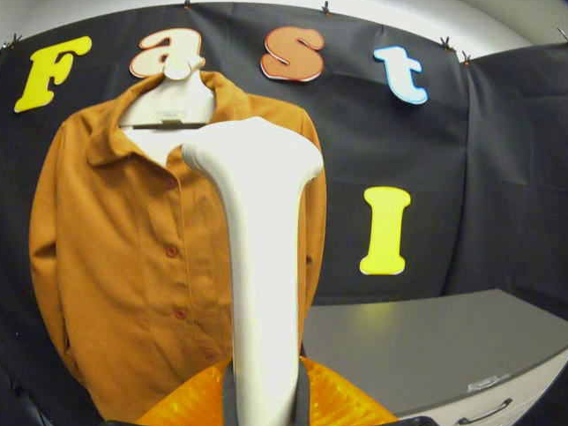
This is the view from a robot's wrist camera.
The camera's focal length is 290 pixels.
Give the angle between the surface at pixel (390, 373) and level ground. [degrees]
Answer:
0 degrees
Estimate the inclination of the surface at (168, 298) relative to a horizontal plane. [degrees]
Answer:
80 degrees
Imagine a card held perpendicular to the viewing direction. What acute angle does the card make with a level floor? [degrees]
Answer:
84 degrees
